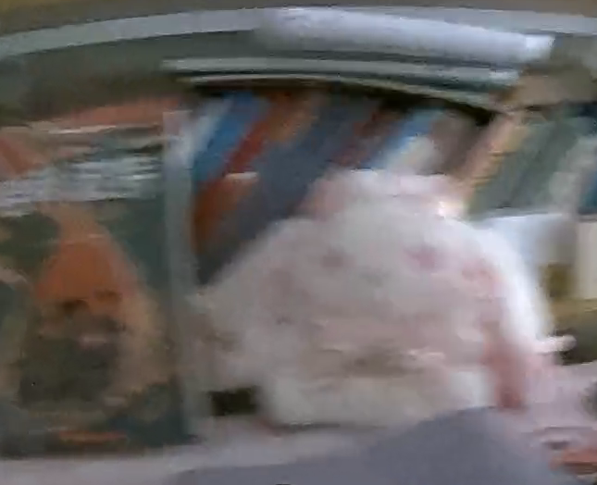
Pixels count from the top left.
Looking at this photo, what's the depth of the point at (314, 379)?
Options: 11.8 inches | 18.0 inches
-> 18.0 inches
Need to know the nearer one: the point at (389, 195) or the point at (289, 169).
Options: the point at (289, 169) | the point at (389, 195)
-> the point at (389, 195)
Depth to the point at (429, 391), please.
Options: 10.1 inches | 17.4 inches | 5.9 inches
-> 17.4 inches
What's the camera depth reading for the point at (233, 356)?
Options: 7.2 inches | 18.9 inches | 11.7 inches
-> 18.9 inches
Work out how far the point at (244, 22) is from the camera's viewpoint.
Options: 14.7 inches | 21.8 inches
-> 21.8 inches
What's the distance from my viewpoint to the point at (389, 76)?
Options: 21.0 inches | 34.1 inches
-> 21.0 inches
